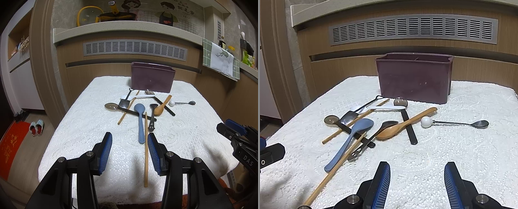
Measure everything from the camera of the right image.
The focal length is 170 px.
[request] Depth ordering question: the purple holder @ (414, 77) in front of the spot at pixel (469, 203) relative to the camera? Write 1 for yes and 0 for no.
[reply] 0
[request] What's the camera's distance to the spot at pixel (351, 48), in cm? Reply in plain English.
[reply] The camera is separated from the spot at pixel (351, 48) by 60.9 centimeters.
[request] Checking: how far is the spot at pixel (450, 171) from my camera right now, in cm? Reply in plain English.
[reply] Seen from the camera, the spot at pixel (450, 171) lies at a depth of 9.8 centimeters.
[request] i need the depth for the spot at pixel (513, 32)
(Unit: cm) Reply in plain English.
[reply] In camera coordinates, the spot at pixel (513, 32) has a depth of 38.3 centimeters.
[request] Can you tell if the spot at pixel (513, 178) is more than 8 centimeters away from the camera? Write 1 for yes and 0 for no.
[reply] 1
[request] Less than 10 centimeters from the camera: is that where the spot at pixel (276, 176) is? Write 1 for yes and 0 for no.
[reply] 0
